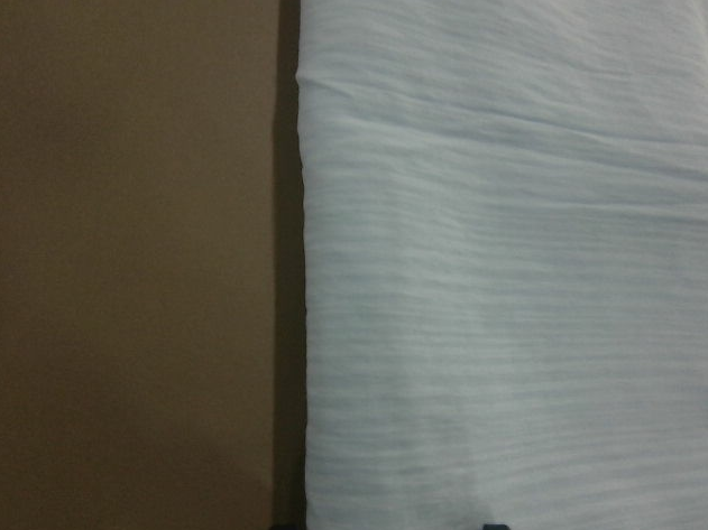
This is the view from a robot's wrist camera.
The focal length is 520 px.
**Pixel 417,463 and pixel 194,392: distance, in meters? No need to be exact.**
0.06 meters

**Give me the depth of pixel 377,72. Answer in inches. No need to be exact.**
6 inches

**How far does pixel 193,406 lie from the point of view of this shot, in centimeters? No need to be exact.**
14 centimeters

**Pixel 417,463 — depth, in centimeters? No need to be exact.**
14 centimeters

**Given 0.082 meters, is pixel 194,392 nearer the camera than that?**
nope

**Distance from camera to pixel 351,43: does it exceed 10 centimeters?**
yep

